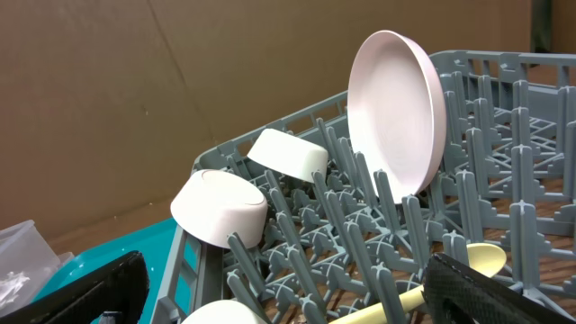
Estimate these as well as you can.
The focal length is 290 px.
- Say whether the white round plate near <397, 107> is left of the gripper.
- no
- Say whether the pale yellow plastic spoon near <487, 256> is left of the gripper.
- no
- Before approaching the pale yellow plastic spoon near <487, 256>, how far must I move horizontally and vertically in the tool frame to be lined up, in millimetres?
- right 162mm / down 95mm
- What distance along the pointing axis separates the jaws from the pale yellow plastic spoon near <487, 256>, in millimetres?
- approximately 109mm
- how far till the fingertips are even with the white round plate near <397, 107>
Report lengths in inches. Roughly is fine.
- approximately 10in
